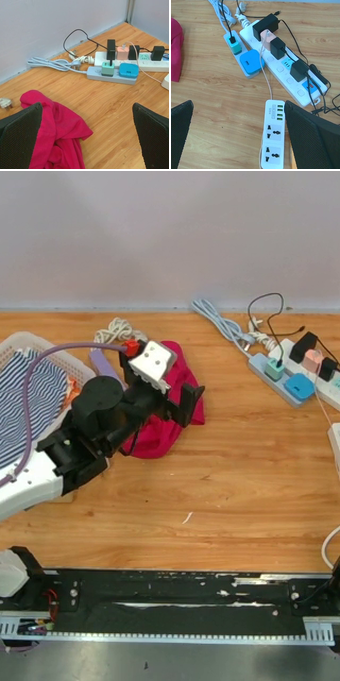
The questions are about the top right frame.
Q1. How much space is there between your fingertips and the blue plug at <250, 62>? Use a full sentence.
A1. The Euclidean distance from the gripper fingertips to the blue plug at <250, 62> is 28.5 centimeters.

